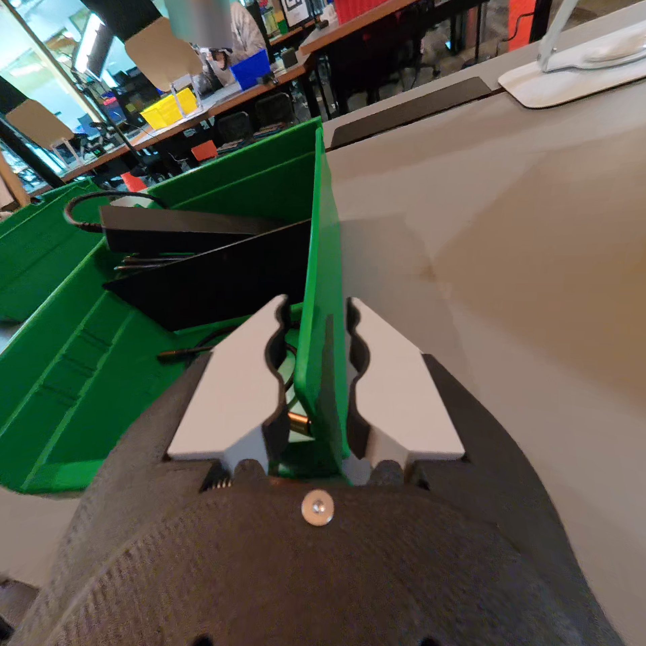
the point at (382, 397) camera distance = 3.0 inches.
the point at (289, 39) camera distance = 110.5 inches.
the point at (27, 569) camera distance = 7.4 inches.
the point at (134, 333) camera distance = 9.7 inches.
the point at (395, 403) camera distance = 3.0 inches.
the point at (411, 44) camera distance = 68.5 inches.
